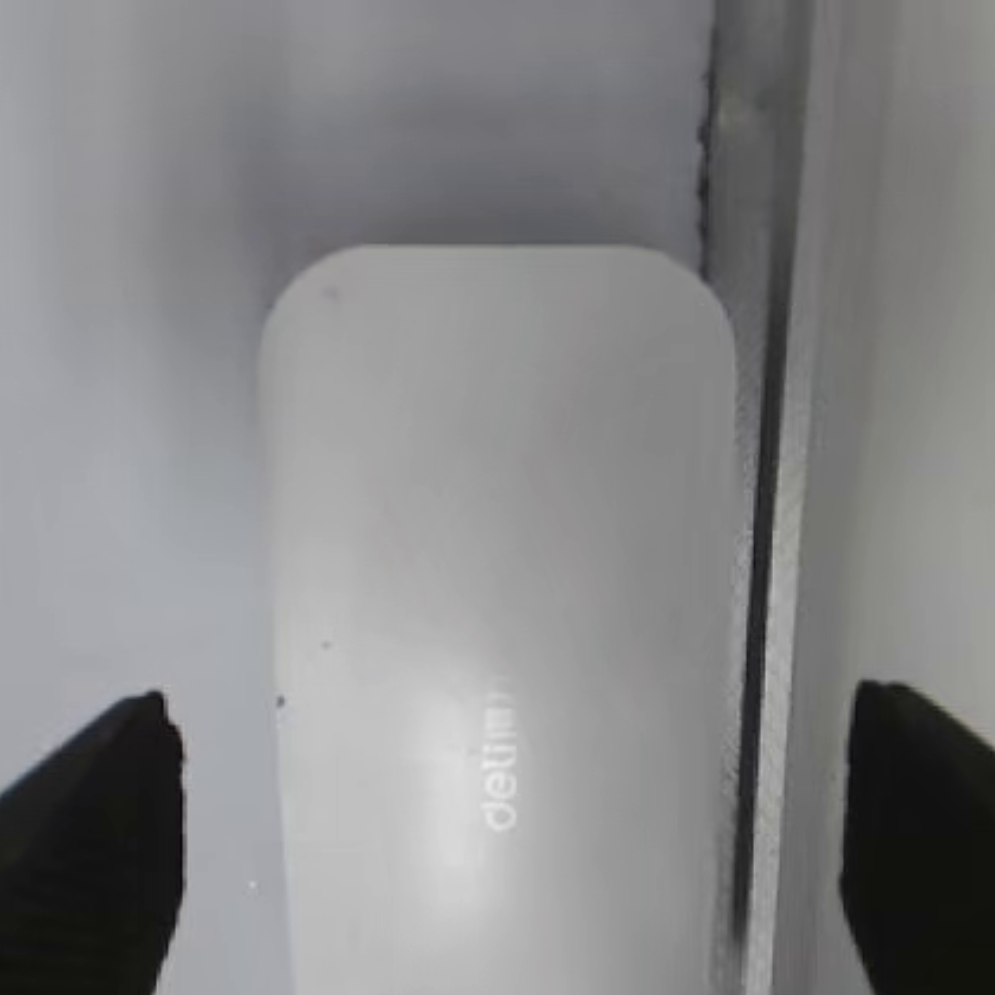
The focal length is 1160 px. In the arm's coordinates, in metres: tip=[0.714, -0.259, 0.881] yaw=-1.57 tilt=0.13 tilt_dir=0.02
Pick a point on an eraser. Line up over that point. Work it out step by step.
Eraser: at (498, 664)
Going straight down, the gripper lands at: (505, 622)
Error right in the image ≈ -0.001 m
Error up in the image ≈ -0.006 m
Image right, in the arm's axes = (cos(yaw), sin(yaw)) = (cos(-1.57), sin(-1.57)) = (0.001, -1.000)
Image up, in the arm's axes = (-sin(yaw), cos(yaw)) = (1.000, 0.001)
Move = error right × image right + error up × image up = -0.001 × (0.001, -1.000) + (-0.006) × (1.000, 0.001) = (-0.006, 0.001) m
Target = tip + move = (0.714, -0.259) + (-0.006, 0.001) = (0.708, -0.258) m
Length of the move = √((-0.006)² + 0.001²) = 0.006 m
Already lined up (within 0.02 m)? 0.006 < 0.02, so yes
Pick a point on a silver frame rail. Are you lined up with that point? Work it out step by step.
Silver frame rail: at (766, 472)
Going straight down, the gripper lands at: (505, 622)
Error right in the image ≈ 0.043 m
Error up in the image ≈ 0.013 m
Image right, in the arm's axes = (cos(yaw), sin(yaw)) = (cos(-1.57), sin(-1.57)) = (0.001, -1.000)
Image up, in the arm's axes = (-sin(yaw), cos(yaw)) = (1.000, 0.001)
Move = error right × image right + error up × image up = 0.043 × (0.001, -1.000) + 0.013 × (1.000, 0.001) = (0.013, -0.043) m
Target = tip + move = (0.714, -0.259) + (0.013, -0.043) = (0.727, -0.302) m
Length of the move = √(0.013² + (-0.043)²) = 0.045 m
Lined up (within 0.02 m)? 0.045 ≥ 0.02, so no
